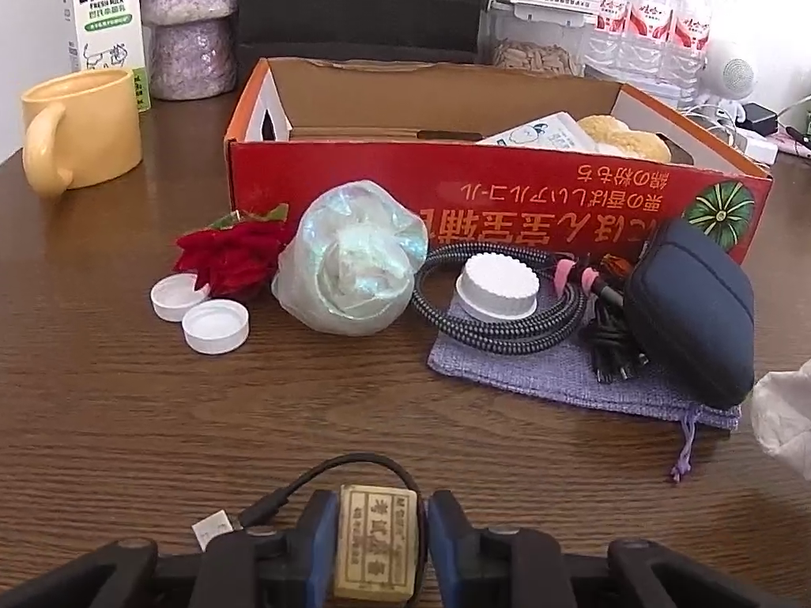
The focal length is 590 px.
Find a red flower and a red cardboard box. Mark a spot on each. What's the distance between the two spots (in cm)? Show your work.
Red flower: pixel (235, 261), depth ≈ 25.9 cm
Red cardboard box: pixel (314, 126), depth ≈ 47.9 cm
Offset in the image plane ≈ 15.7 cm
Depth offset = 47.9 − 25.9 = 22.0 cm
Straight-line distance = √(offset in the image plane² + depth offset²) = √(15.7² + 22.0²) = 27.0 cm
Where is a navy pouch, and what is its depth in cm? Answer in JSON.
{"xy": [688, 297], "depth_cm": 22.2}
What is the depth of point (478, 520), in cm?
19.3
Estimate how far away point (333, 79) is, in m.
0.453
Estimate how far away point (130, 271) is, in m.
0.305
